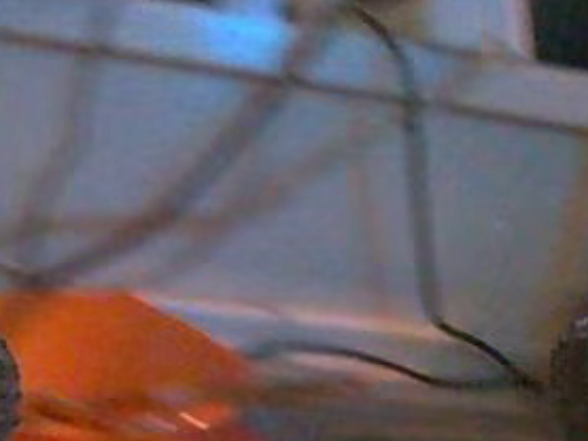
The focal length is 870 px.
[INFO] measured depth of the spot at [281, 187] (millimeters): 586
[INFO] sensor-to-spot at [77, 49] distance (millimeters): 545
[INFO] the spot at [45, 138] range from camera (millimeters): 548
[INFO] range to the spot at [37, 7] (millimeters): 527
[INFO] camera depth of the spot at [234, 217] (millimeters): 585
[INFO] camera-to-spot at [423, 272] distance (millimeters): 621
